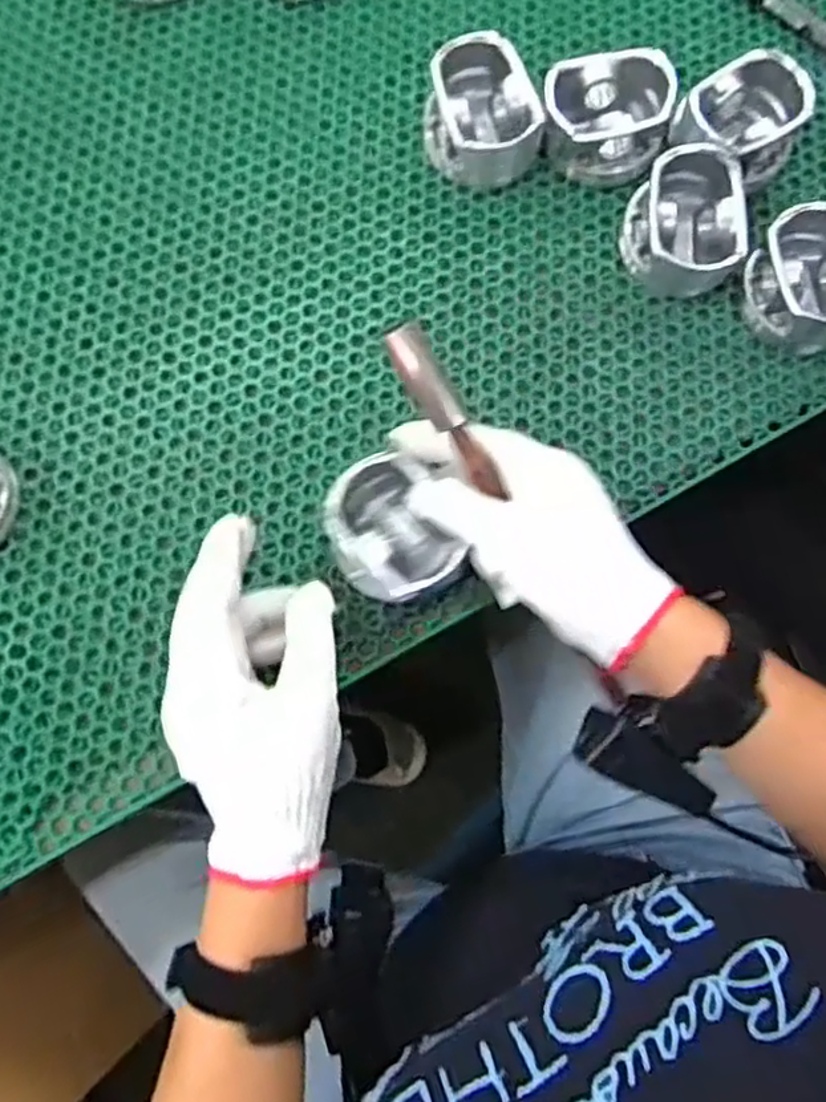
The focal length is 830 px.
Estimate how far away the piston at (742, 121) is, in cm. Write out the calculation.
Edge pixels: (814, 83), (746, 190)
Actual span ≈ 8.0 cm
Span in the image = √((814 − 746)² + (190 − 83)²) = 127 px
Distance = focal length × actual span / span in the image = 830 × 8.0 / 127 = 52.3 cm
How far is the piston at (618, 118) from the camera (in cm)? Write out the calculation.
Edge pixels: (611, 51), (611, 187)
Actual span ≈ 8.5 cm
Span in the image = 187 − 51 = 136 px
Distance = focal length × actual span / span in the image = 830 × 8.5 / 136 = 51.9 cm
